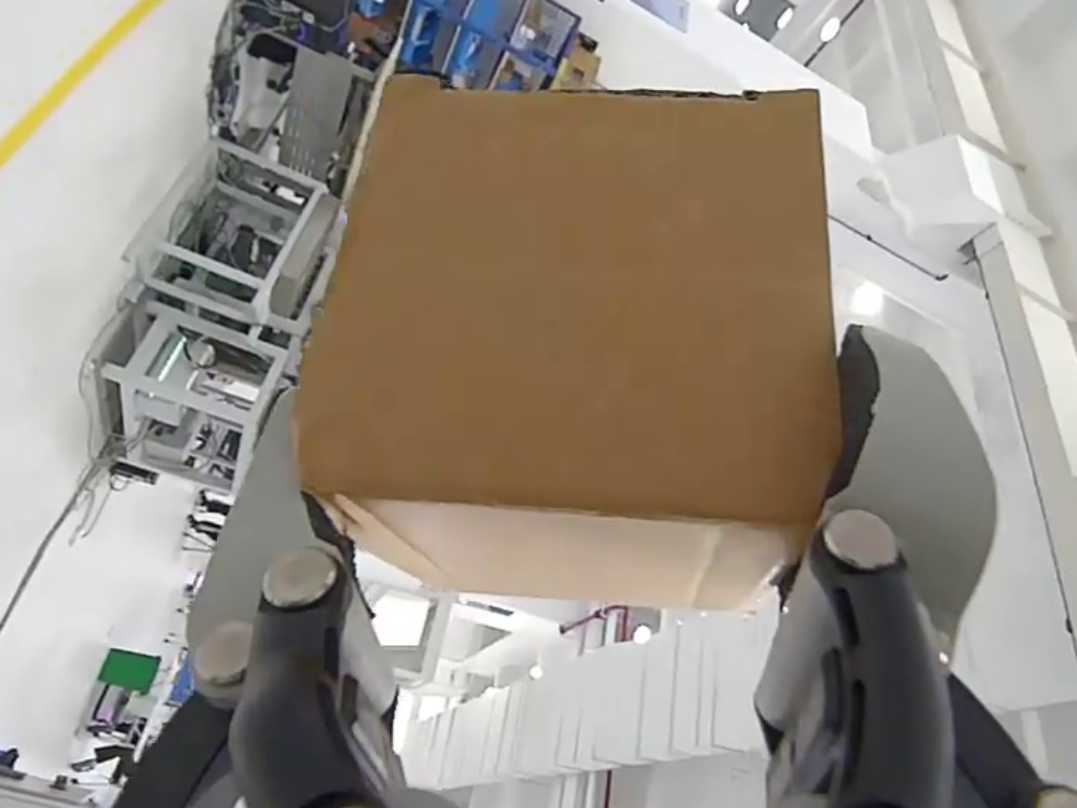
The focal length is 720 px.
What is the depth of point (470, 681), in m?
7.559
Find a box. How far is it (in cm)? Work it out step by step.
Location: (572, 377)
Edge pixels: (313, 331), (833, 353)
Apparent size = √((833 - 313)² + (353 - 331)²) = 520 px
Physical size ≈ 7.8 cm
Distance from the camera = focal length · physical size / apparent size = 720 · 7.8 / 520 = 10.8 cm
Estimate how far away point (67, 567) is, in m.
4.082
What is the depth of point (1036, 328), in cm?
383.5
